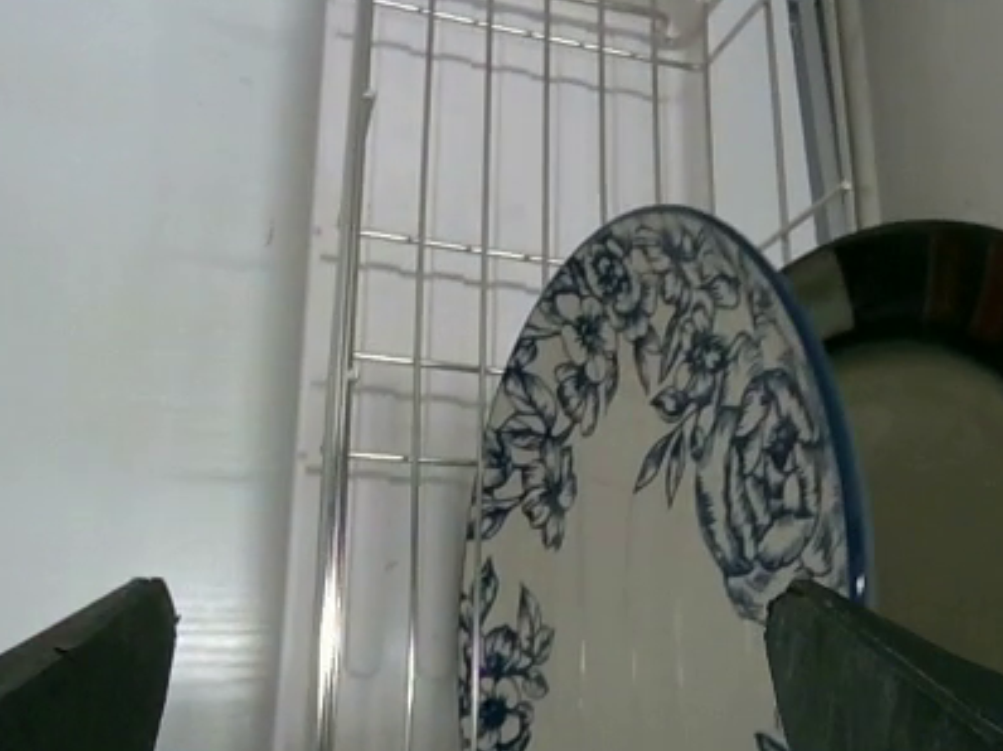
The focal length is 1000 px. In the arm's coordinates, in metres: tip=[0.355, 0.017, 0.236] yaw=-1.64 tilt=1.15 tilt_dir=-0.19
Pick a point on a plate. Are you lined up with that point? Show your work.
Plate: at (664, 477)
Spot straight below the gripper: (314, 687)
Gap right in the picture ≈ 0.078 m
Gap up in the picture ≈ 0.048 m
Picture right, in the arm's axes = (cos(yaw), sin(yaw)) = (cos(-1.64), sin(-1.64)) = (-0.069, -0.998)
Picture up, in the arm's axes = (-sin(yaw), cos(yaw)) = (0.998, -0.069)
Move = gap right × picture right + gap up × picture up = 0.078 × (-0.069, -0.998) + 0.048 × (0.998, -0.069) = (0.043, -0.081) m
New position = tip + move = (0.355, 0.017) + (0.043, -0.081) = (0.398, -0.064) m
Length of the move = √(0.043² + (-0.081)²) = 0.092 m
Lined up (within 0.02 m)? 0.092 ≥ 0.02, so no
